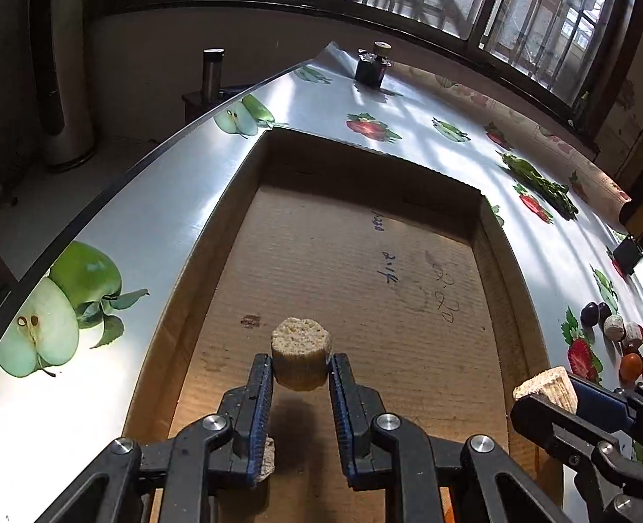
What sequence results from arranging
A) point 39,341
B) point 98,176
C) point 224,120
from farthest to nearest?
1. point 98,176
2. point 224,120
3. point 39,341

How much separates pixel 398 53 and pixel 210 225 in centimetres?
123.7

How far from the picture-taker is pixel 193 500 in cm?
4.7

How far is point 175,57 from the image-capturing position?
1.14 m

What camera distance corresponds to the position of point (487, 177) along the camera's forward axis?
0.38 meters

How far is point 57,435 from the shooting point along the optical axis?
88 mm

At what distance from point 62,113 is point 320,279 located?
1.76 meters

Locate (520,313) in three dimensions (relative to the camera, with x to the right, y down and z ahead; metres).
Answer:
(0.140, 0.034, 0.182)

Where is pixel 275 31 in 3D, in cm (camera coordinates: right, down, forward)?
(-17.4, -97.3, 103.0)

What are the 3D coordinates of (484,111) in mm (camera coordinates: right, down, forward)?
(372, -342, 572)

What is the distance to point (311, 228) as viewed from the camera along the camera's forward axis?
0.720ft

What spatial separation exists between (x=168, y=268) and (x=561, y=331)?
32.9 centimetres

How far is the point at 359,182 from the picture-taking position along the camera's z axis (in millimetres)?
256

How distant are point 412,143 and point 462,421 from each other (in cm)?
34.4

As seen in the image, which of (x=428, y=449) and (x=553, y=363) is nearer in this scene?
(x=428, y=449)

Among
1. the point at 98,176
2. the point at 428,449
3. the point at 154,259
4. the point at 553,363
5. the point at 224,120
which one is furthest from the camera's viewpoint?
the point at 98,176

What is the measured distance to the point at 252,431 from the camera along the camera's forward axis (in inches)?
2.93

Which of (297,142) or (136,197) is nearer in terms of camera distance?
(136,197)

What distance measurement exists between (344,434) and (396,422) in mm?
15

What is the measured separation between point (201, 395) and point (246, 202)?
5.35 inches

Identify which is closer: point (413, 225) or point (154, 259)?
point (154, 259)

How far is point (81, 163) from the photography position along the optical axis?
4.341 feet

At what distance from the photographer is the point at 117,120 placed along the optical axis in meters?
1.41
